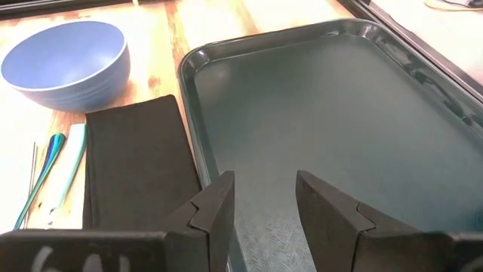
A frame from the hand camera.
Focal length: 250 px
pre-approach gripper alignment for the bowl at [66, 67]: Left by 11 in; up by 1 in.
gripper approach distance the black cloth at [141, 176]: 6 in.
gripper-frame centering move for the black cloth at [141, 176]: Left by 5 in; down by 3 in.
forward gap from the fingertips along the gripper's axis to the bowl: 11 in.
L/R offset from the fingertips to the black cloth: Left by 5 in.
